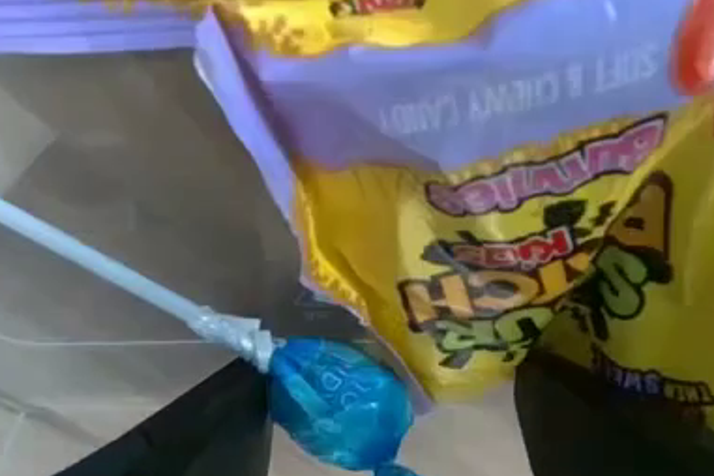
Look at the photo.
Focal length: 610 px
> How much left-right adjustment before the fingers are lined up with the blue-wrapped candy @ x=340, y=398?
left 11 millimeters
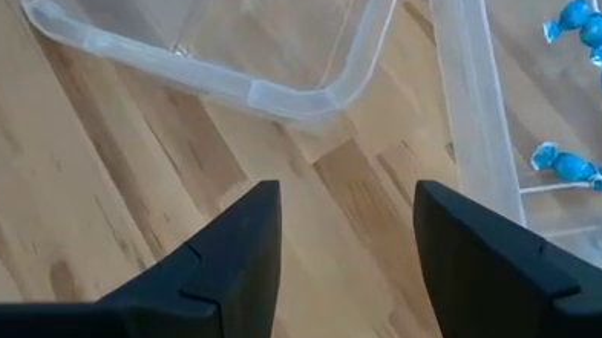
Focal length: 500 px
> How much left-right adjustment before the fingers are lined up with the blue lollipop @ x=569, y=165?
right 171 millimeters
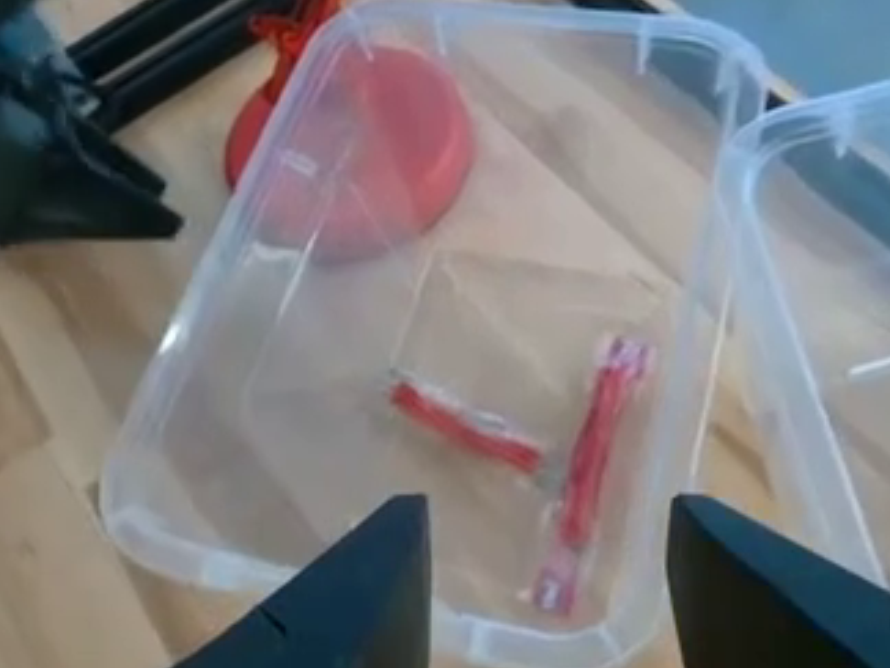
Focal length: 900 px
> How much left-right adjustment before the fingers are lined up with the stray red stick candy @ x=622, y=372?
right 60 millimeters
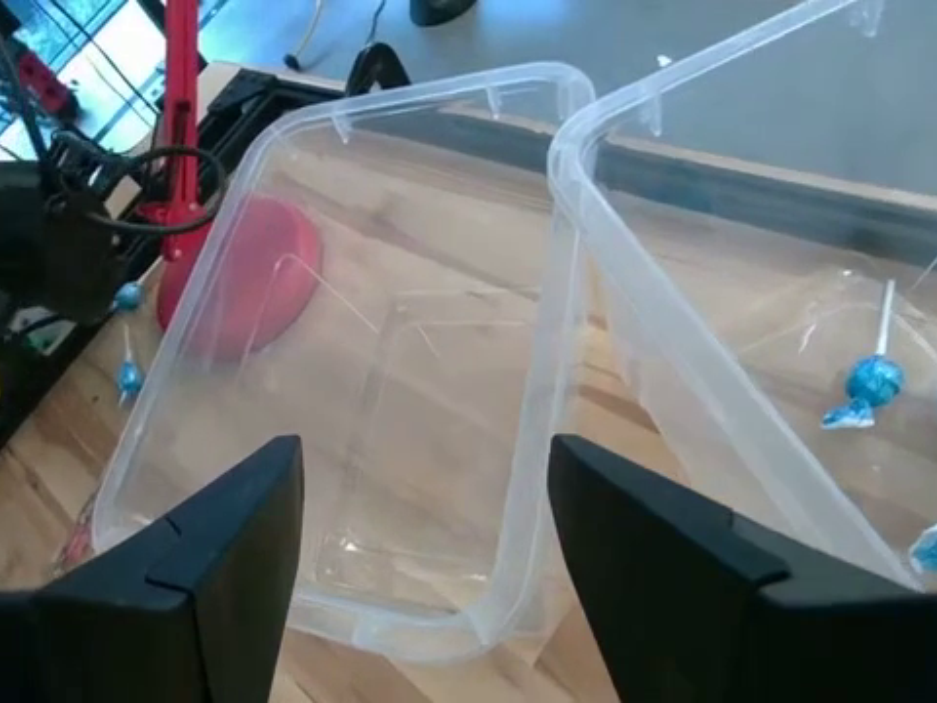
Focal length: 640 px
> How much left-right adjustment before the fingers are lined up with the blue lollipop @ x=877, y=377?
right 220 millimeters
